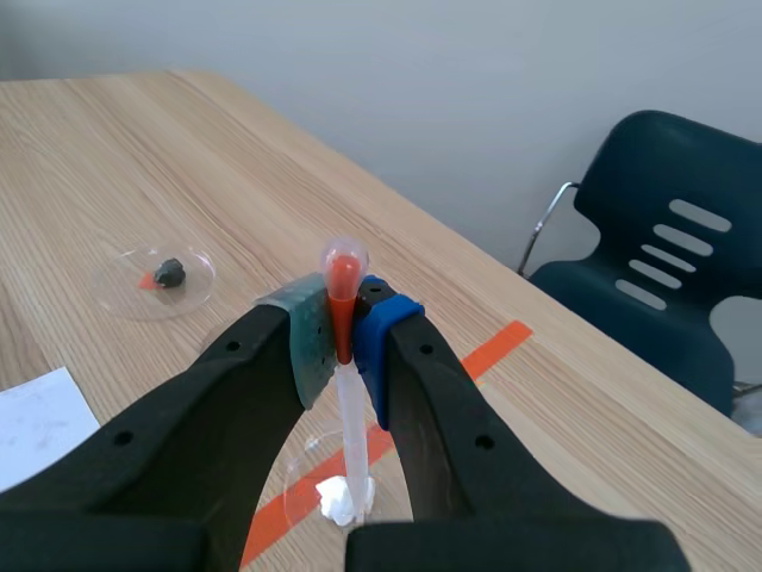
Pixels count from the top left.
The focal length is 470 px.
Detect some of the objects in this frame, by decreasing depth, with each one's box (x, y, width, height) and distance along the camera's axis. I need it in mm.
1. dark green chair: [519, 111, 243, 305], 874 mm
2. small orange piece: [137, 272, 23, 18], 386 mm
3. dark gray stone: [154, 259, 32, 29], 377 mm
4. clear petri dish: [92, 244, 124, 77], 376 mm
5. clear petri dish: [281, 421, 131, 143], 296 mm
6. white paper sheet: [0, 367, 99, 125], 280 mm
7. white crumpled paper: [316, 475, 59, 52], 270 mm
8. orange tape strip: [242, 322, 289, 245], 261 mm
9. small orange piece: [326, 255, 37, 110], 96 mm

